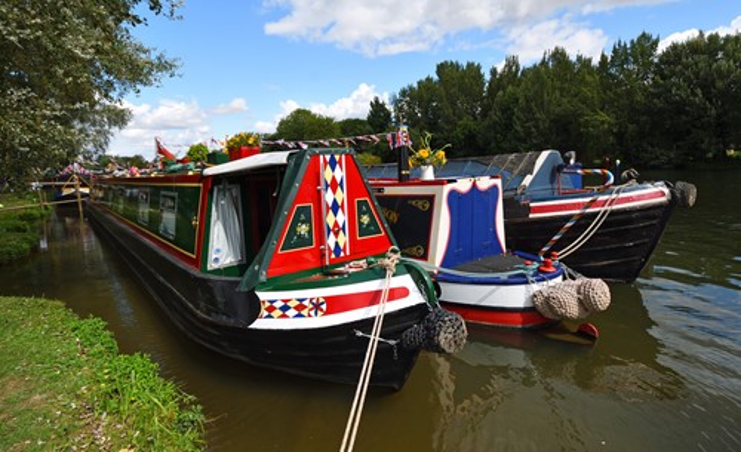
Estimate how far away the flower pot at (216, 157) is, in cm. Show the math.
Edge pixels: (206, 159), (228, 155)
Actual size ≈ 31.3 cm
Size in pixels = √((228 - 206)² + (159 - 155)²) = 22 px
Focal length ≈ 440 px
Distance from the camera = focal length × actual size / size in pixels = 440 × 31.3 / 22 = 626.0 cm
